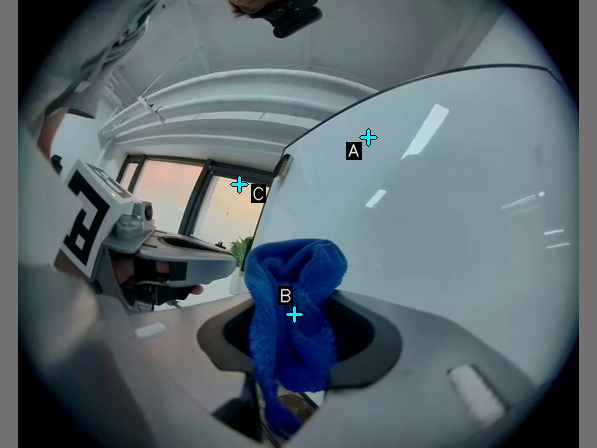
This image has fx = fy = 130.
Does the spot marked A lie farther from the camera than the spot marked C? no
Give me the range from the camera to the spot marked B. 6.3 cm
